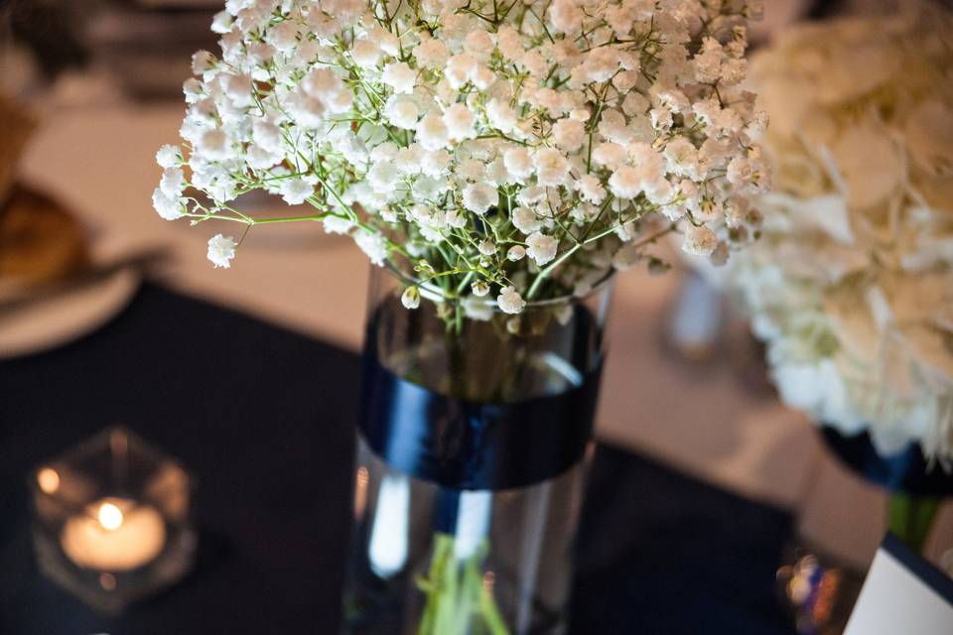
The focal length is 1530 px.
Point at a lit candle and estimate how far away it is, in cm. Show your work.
Location: (114, 536)
Edge pixels: (61, 542), (165, 530)
Apparent size = sqrt((165 - 61)**2 + (542 - 530)**2) = 105 px
Actual size ~ 4.2 cm
Distance from the camera = focal length * actual size / apparent size = 1530 * 4.2 / 105 = 61.2 cm
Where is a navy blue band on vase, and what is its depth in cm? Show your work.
Location: (474, 433)
Edge pixels: (360, 423), (587, 441)
Apparent size = sqrt((587 - 360)**2 + (441 - 423)**2) = 228 px
Actual size ~ 7.7 cm
Distance from the camera = focal length * actual size / apparent size = 1530 * 7.7 / 228 = 51.7 cm
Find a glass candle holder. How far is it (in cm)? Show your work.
Location: (112, 520)
Edge pixels: (94, 437), (130, 601)
Apparent size = sqrt((130 - 94)**2 + (601 - 437)**2) = 168 px
Actual size ~ 6.8 cm
Distance from the camera = focal length * actual size / apparent size = 1530 * 6.8 / 168 = 61.9 cm
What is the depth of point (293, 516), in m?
0.644
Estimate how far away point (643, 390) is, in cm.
74.7
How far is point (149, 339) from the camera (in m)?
0.716
